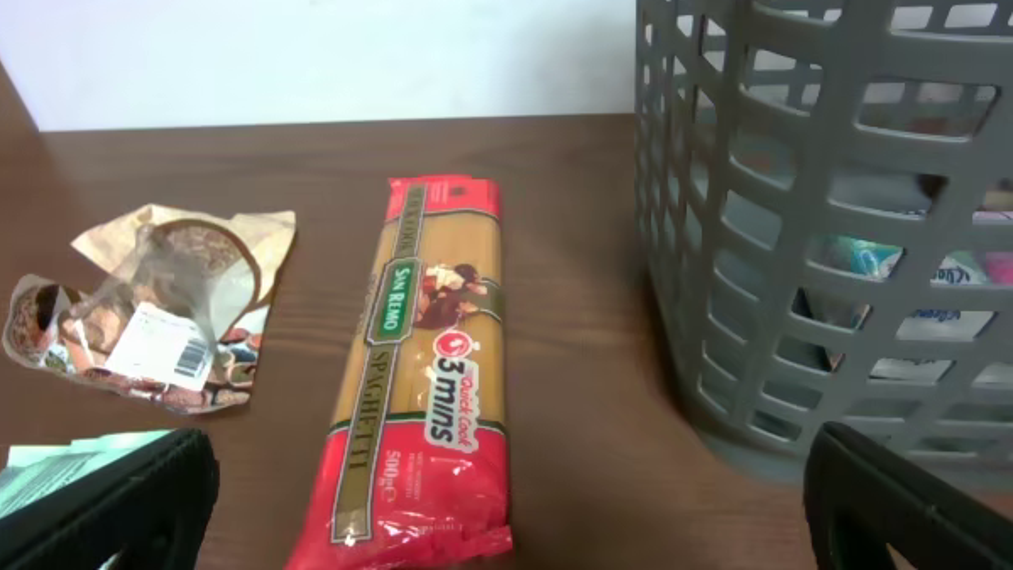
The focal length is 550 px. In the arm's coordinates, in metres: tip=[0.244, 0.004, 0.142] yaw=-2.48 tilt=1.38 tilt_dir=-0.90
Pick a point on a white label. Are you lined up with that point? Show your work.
White label: pixel (161, 352)
Spot straight below the gripper: below the image
Offset right in the image ≈ -0.184 m
Offset up in the image ≈ 0.158 m
Image right, in the arm's axes = (cos(yaw), sin(yaw)) = (cos(-2.48), sin(-2.48)) = (-0.789, -0.614)
Image up, in the arm's axes = (-sin(yaw), cos(yaw)) = (0.614, -0.789)
Move = offset right · image right + offset up · image up = -0.184 · (-0.789, -0.614) + 0.158 · (0.614, -0.789) = (0.242, -0.012) m
Target = tip + move = (0.244, 0.004) + (0.242, -0.012) = (0.486, -0.008) m
Distance to move = √(0.242² + (-0.012)²) = 0.242 m
Lined up (within 0.02 m)? 0.242 ≥ 0.02, so no
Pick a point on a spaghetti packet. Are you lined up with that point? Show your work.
Spaghetti packet: pixel (410, 501)
Spot straight below the gripper: below the image
Offset right in the image ≈ -0.033 m
Offset up in the image ≈ 0.065 m
Image right, in the arm's axes = (cos(yaw), sin(yaw)) = (cos(-2.48), sin(-2.48)) = (-0.789, -0.614)
Image up, in the arm's axes = (-sin(yaw), cos(yaw)) = (0.614, -0.789)
Move = offset right · image right + offset up · image up = -0.033 · (-0.789, -0.614) + 0.065 · (0.614, -0.789) = (0.066, -0.031) m
Target = tip + move = (0.244, 0.004) + (0.066, -0.031) = (0.310, -0.027) m
Distance to move = √(0.066² + (-0.031)²) = 0.073 m
Lined up (within 0.02 m)? 0.073 ≥ 0.02, so no
